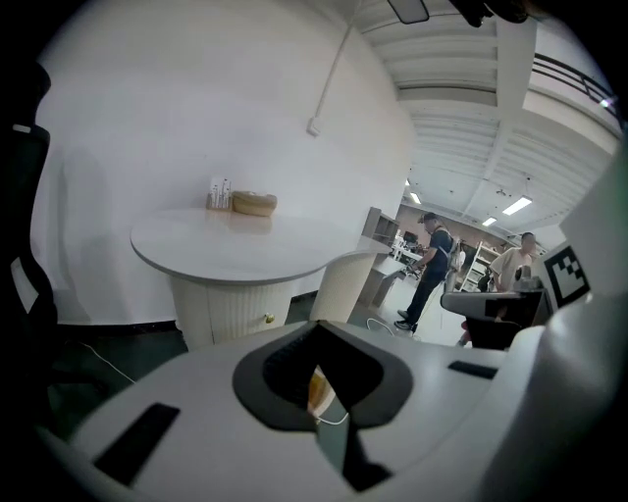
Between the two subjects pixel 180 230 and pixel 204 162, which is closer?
pixel 180 230

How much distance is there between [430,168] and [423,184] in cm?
105.9

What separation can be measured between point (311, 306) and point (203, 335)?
1.039 m

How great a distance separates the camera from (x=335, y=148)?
85.3 centimetres

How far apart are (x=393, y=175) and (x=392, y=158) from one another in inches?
8.57

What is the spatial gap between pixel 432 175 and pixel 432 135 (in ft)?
4.684

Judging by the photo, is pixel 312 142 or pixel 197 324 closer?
pixel 197 324

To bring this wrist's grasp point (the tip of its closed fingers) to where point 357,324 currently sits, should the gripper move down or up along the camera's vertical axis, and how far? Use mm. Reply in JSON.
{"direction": "down", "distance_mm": 577}

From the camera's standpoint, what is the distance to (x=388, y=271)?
1468mm

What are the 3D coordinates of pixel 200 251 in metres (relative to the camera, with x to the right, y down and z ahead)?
(-0.179, 0.001, 0.200)

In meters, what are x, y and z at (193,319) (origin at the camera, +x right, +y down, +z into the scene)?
(-0.271, 0.154, 0.261)

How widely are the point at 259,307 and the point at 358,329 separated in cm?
26.9

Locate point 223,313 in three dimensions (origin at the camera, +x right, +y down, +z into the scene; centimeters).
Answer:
(-18.6, 12.8, 26.1)

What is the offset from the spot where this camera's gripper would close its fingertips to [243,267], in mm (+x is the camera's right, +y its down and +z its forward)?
(-110, -30, 91)

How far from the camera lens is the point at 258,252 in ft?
0.868

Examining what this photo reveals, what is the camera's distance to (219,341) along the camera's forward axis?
11.19 inches

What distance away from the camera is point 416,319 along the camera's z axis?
1616 millimetres

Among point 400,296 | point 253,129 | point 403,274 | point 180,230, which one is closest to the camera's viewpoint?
point 180,230

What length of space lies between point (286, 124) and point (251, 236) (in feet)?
2.149

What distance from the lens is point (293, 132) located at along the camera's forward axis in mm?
646

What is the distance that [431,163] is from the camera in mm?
2228

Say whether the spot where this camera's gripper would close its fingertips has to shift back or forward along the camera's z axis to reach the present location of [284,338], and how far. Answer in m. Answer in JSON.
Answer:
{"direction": "back", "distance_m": 0.031}

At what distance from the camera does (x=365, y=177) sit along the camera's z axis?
3.872 feet

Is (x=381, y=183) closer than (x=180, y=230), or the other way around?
(x=180, y=230)

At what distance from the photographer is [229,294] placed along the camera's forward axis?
251 mm

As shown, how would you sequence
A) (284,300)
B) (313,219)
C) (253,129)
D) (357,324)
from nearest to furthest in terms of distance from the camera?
(284,300)
(253,129)
(313,219)
(357,324)

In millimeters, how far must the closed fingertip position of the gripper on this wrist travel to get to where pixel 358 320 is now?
1299
